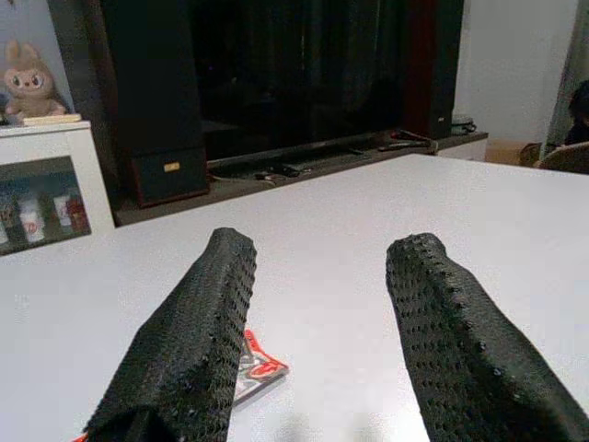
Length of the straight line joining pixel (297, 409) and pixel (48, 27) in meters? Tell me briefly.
About 1.317 metres apart.

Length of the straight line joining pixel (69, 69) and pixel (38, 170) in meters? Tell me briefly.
About 0.386 metres apart.

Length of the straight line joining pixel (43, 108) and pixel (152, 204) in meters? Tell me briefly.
About 0.426 metres apart.

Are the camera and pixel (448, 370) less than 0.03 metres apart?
No

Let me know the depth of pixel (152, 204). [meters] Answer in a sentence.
I'd estimate 1.139 metres.

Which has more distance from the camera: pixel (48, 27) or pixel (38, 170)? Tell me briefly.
Pixel (48, 27).

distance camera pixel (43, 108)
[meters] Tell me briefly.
About 1.113 metres from the camera.

